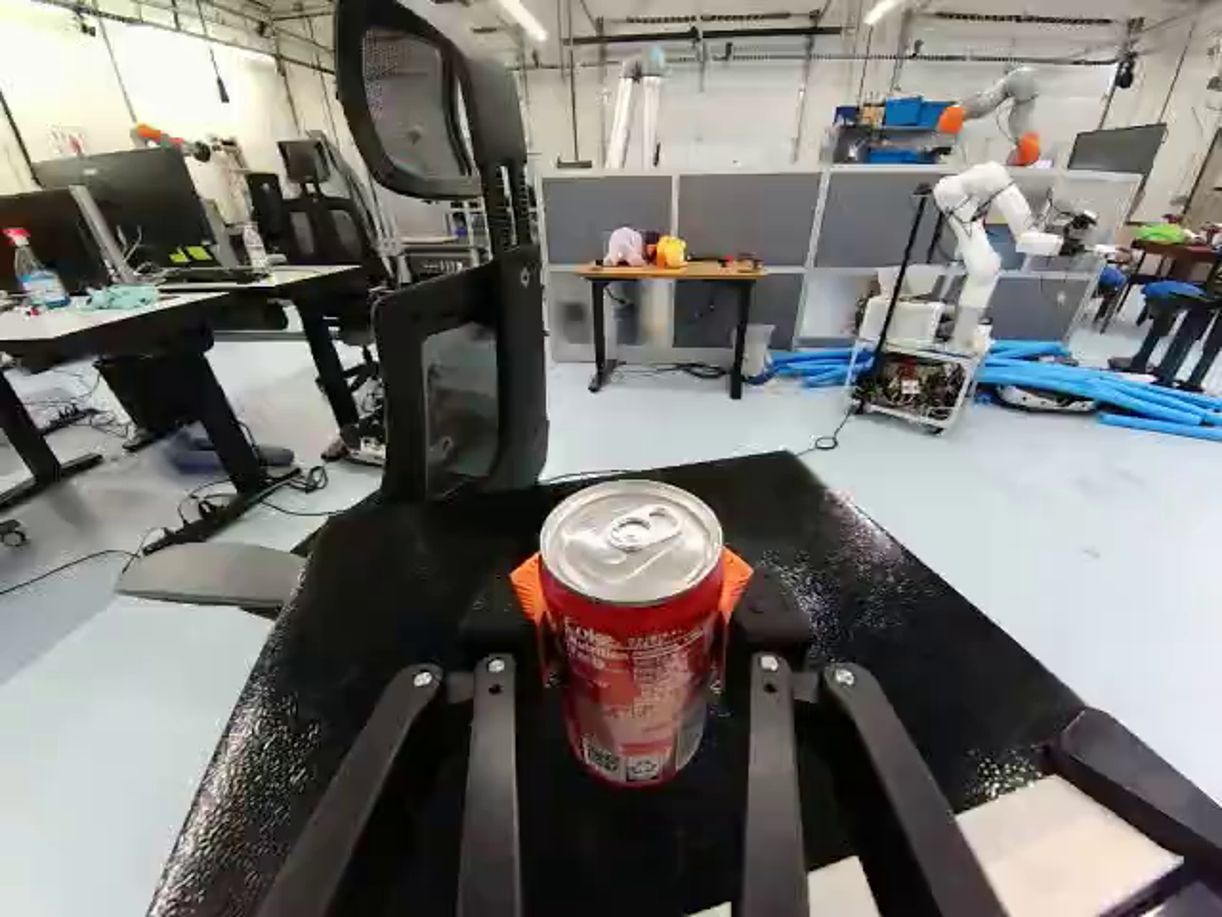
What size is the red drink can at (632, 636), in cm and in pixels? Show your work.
True size: about 11.1 cm
Edges: (632, 480), (632, 786)
Size in the image = 786 - 480 = 306 px
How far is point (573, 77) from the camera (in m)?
5.847
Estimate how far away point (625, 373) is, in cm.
325.1
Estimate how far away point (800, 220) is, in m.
2.712
